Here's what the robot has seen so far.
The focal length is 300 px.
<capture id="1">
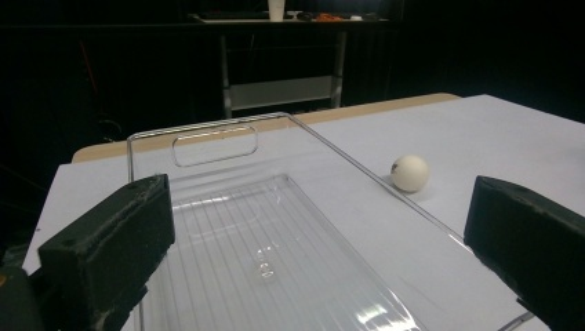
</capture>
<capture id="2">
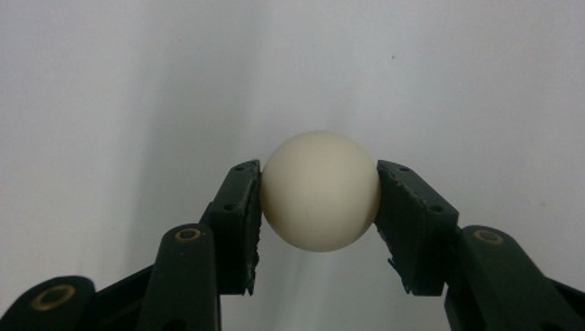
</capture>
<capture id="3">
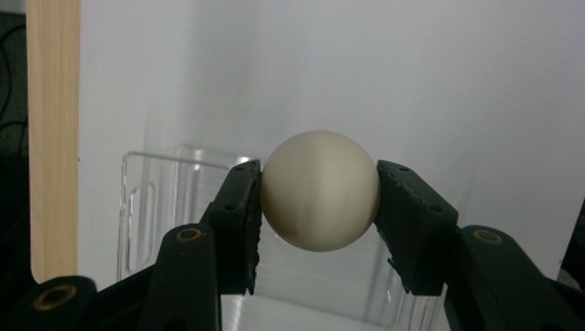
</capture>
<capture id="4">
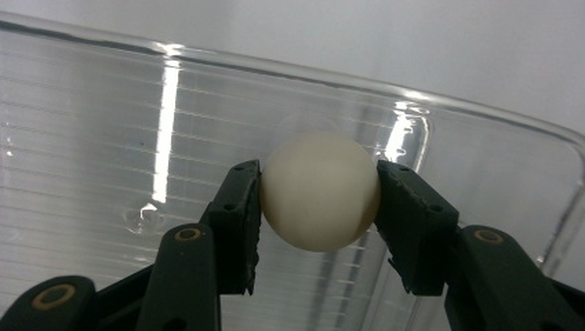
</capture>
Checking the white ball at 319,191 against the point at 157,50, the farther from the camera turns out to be the point at 157,50.
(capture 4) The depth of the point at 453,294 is 2.7 inches.
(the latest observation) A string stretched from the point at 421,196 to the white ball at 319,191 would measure 1.0 inches.
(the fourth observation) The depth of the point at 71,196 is 6.1 inches.
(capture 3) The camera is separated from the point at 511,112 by 10.1 inches.
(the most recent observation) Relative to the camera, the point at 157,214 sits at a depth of 6.2 inches.
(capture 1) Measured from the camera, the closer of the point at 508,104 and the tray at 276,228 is the tray at 276,228.
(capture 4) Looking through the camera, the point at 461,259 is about 2.5 inches away.
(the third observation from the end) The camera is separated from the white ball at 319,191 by 3.1 inches.
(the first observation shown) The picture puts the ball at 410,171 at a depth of 12.6 inches.
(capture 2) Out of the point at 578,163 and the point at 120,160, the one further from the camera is the point at 120,160.
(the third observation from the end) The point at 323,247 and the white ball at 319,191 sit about 0.6 inches from each other.
